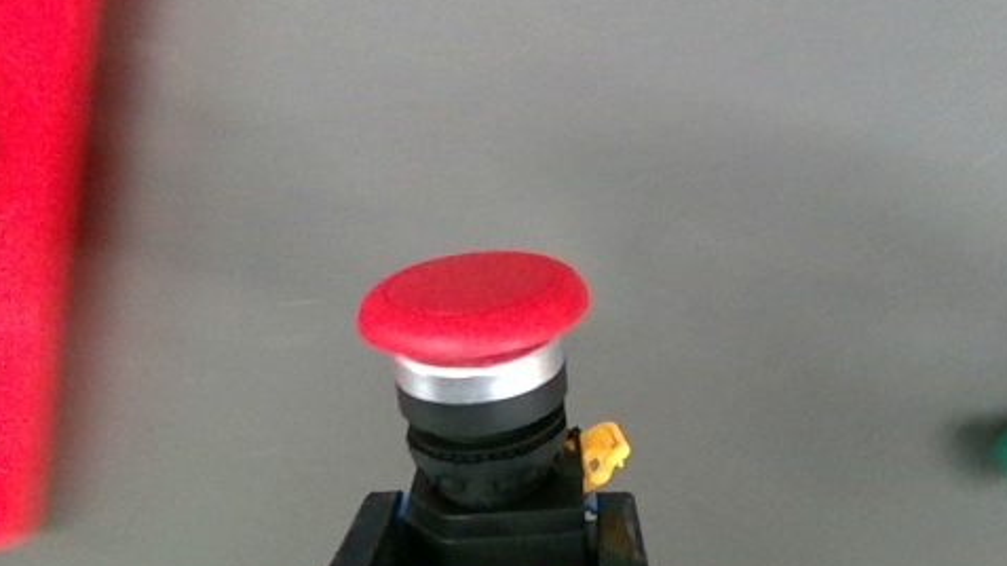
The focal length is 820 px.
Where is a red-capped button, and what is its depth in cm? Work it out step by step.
Location: (469, 309)
Endpoints: (357, 325), (587, 292)
Size in pixels = sqrt((587 - 357)**2 + (325 - 292)**2) = 232 px
True size ~ 3.9 cm
Distance = focal length * true size / size in pixels = 820 * 3.9 / 232 = 13.8 cm
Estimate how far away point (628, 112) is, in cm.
30.9
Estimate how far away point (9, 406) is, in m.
0.38
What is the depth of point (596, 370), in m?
0.35
